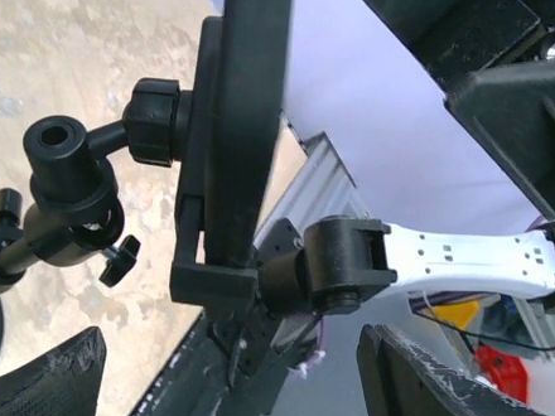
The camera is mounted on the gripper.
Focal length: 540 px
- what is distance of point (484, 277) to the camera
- Depth: 52.1 cm.
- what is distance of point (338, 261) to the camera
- Depth: 48.4 cm.
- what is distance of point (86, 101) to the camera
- Depth: 49.2 cm.
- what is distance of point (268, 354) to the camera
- Depth: 55.8 cm.
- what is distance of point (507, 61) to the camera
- Depth: 25.2 cm.
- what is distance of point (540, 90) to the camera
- Depth: 17.6 cm.
